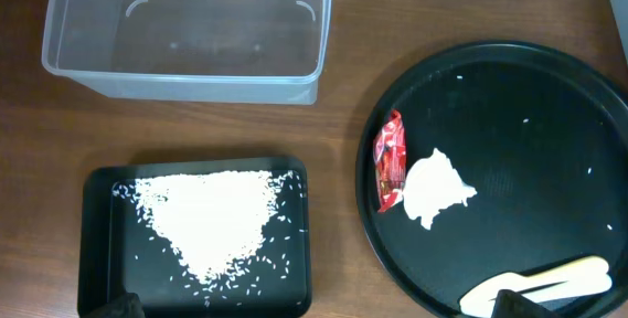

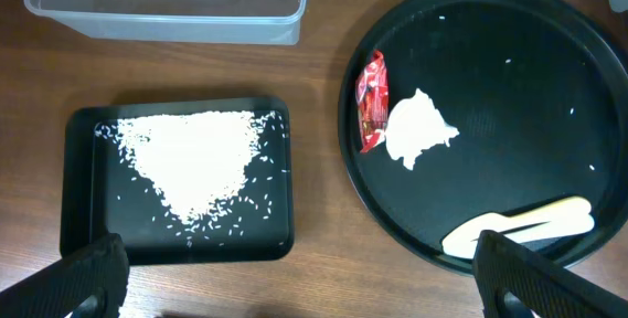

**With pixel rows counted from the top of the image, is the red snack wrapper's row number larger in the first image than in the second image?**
Yes

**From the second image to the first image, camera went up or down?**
Up

